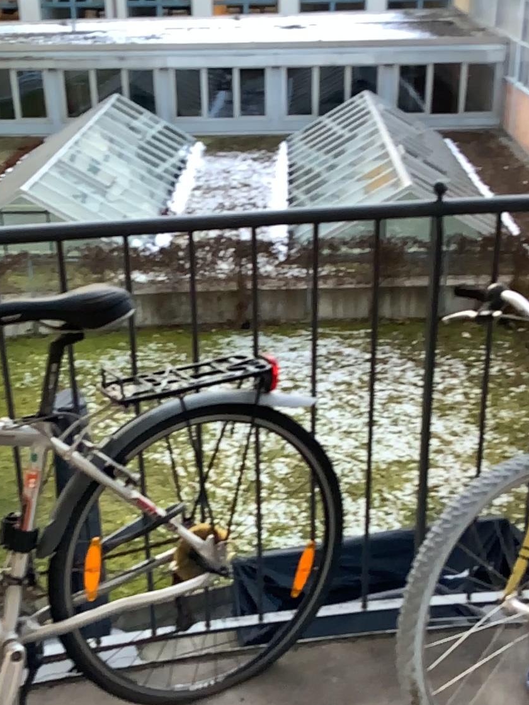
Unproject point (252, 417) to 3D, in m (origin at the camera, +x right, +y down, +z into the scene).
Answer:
(-0.02, 0.14, 2.06)

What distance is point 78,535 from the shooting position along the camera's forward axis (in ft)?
6.35

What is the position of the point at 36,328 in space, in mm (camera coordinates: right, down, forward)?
(-429, -45, 1873)

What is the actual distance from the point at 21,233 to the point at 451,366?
0.99 meters

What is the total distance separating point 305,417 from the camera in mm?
2121

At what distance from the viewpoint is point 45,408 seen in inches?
73.4

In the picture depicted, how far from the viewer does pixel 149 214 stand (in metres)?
1.97

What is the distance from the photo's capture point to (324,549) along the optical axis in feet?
7.33

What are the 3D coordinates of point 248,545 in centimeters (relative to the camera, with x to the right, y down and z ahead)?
(-4, 43, 218)

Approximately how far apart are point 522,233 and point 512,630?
823 millimetres

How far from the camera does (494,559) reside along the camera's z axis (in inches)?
75.4

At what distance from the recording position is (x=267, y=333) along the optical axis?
2.08m

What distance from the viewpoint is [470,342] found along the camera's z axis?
7.44 ft

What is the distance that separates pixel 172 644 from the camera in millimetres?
2232
